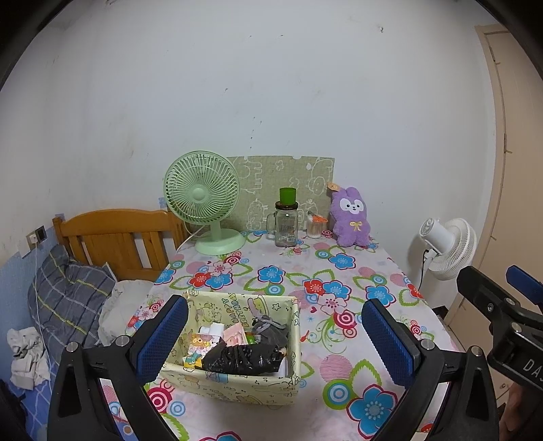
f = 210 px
[request] depth from camera for the green desk fan near (204, 200)
A. 33.2 cm
B. 81.5 cm
C. 52.0 cm
[reply] C. 52.0 cm
[request] Say the depth of the wooden headboard near (115, 237).
A. 303.1 cm
B. 76.5 cm
C. 152.3 cm
[reply] B. 76.5 cm
[request] Camera distance of the pale yellow cartoon-print box near (238, 380)?
A. 19.4 cm
B. 68.8 cm
C. 36.5 cm
[reply] A. 19.4 cm
[request] Which of the small orange-lidded jar near (316, 227) and the green lid near (288, 196) is at the front, depth-wise?
A. the small orange-lidded jar
B. the green lid
[reply] B. the green lid
[request] How far do you reckon the wooden headboard near (115, 237) is from the green lid near (288, 196)?
A. 46.7 cm
B. 79.7 cm
C. 136.0 cm
D. 27.3 cm
[reply] B. 79.7 cm
